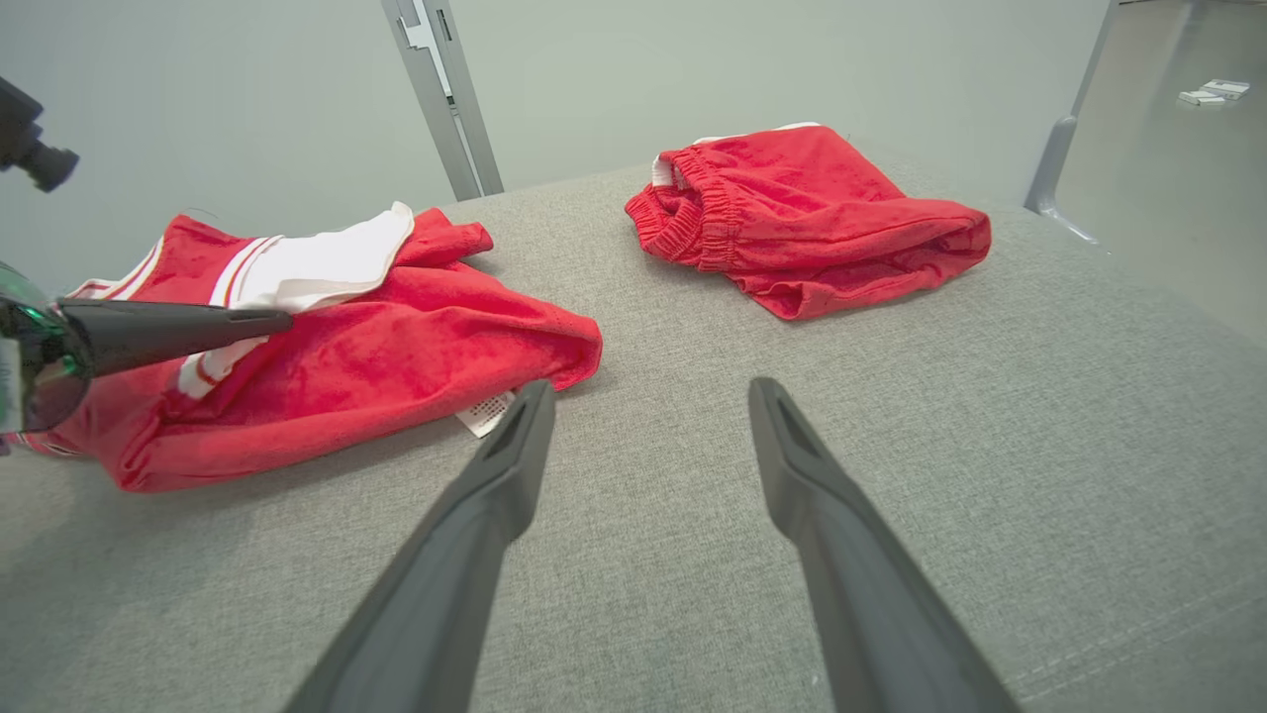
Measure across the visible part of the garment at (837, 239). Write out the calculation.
Real size ≈ 17.9 cm
Edge pixels: (662, 153), (935, 287)
Size in pixels = sqrt((935 - 662)^2 + (287 - 153)^2) = 304 px
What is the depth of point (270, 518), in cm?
20.5
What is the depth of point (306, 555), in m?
0.193
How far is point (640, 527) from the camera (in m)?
0.190
